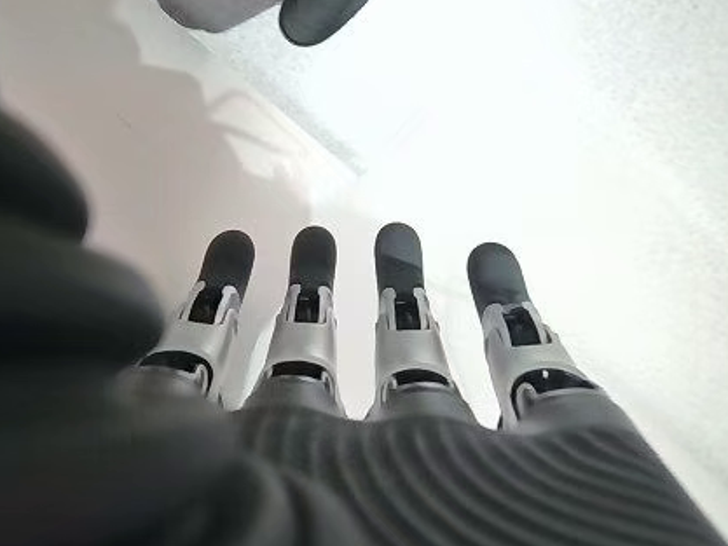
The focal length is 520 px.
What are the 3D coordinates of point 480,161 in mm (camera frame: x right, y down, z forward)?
(131, -127, 600)

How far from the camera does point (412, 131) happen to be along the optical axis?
1.910ft

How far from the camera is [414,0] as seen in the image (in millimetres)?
536

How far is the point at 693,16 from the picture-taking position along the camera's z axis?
0.564 metres

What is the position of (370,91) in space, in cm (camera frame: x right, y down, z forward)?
(0.7, -19.9, 56.4)

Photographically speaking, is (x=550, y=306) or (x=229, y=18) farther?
(x=550, y=306)

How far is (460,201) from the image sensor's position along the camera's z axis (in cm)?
61.5

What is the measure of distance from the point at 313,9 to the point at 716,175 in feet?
1.600

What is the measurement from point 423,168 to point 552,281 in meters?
0.215

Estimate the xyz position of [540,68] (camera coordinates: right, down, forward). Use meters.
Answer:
(0.187, -0.219, 0.570)

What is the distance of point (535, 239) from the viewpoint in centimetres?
63.8

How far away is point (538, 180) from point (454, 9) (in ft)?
0.690

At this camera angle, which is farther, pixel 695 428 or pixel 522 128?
pixel 695 428

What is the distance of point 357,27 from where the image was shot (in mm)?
541

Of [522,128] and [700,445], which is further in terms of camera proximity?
[700,445]

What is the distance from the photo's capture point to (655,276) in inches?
26.24

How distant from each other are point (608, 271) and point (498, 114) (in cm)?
23.8

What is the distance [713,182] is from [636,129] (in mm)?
113

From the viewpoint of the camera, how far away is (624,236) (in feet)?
2.118

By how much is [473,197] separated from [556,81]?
14.9 centimetres

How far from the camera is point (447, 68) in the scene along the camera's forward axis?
562 millimetres
